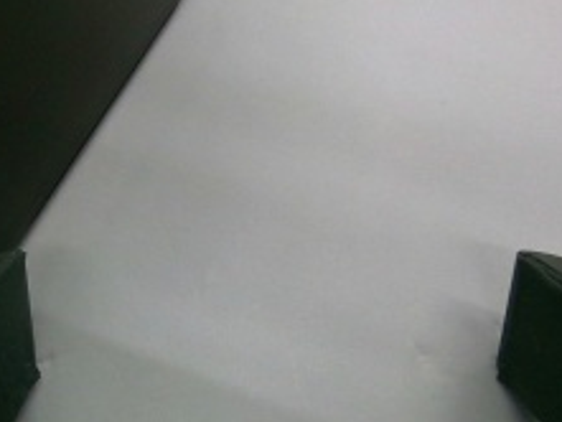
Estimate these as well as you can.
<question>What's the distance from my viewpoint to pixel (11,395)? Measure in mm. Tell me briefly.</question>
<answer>From the viewpoint of this photo, pixel (11,395) is 85 millimeters away.</answer>
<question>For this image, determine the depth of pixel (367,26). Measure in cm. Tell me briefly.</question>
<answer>The range from the camera to pixel (367,26) is 18.8 centimeters.</answer>
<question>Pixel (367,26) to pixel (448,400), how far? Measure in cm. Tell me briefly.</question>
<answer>Going straight from pixel (367,26) to pixel (448,400) covers 12.0 centimeters.</answer>
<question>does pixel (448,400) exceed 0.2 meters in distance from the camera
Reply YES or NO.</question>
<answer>NO</answer>
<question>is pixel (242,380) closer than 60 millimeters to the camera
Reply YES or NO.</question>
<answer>NO</answer>
